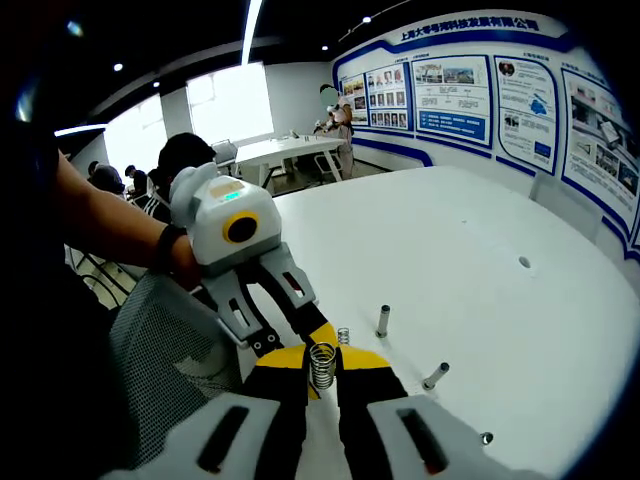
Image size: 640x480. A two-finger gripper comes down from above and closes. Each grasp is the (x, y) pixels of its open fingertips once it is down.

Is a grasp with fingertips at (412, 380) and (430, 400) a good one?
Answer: No

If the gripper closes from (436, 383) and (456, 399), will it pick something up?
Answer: No

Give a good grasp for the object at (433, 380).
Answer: [[425, 367], [445, 385]]

